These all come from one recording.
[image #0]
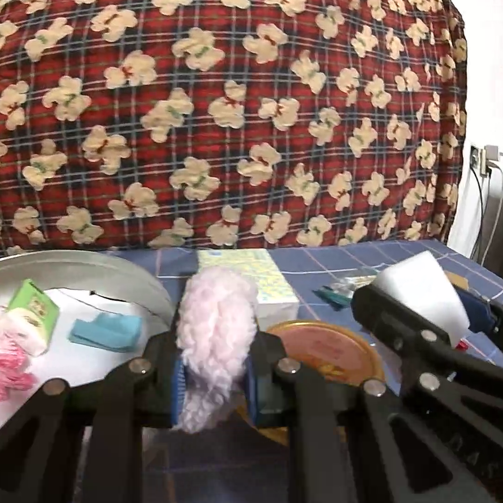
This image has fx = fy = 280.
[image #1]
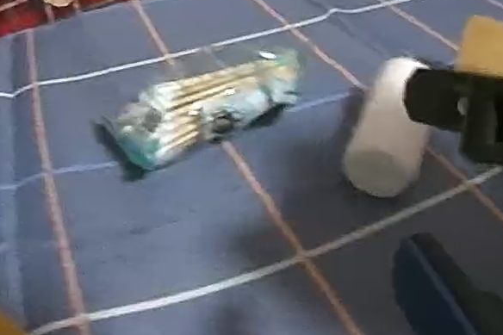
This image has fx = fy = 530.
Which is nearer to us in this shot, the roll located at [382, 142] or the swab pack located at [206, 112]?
the roll
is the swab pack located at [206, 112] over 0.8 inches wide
yes
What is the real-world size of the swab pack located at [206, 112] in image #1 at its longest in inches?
4.3 inches
